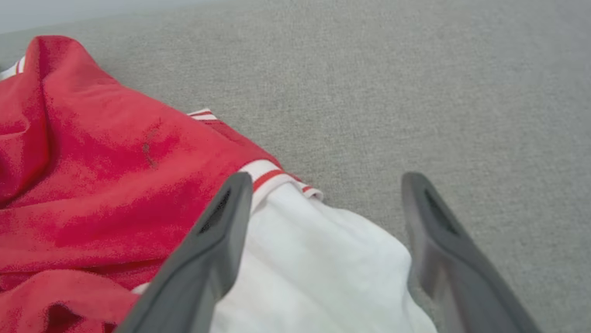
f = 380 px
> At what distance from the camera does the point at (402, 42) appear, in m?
0.292 m.
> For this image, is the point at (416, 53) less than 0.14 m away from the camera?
No.
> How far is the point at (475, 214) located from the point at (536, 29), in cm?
19.7 cm.
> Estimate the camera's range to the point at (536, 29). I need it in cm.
29.2 cm.
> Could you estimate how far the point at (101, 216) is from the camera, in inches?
7.0 in.
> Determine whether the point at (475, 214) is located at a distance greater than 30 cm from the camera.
No.
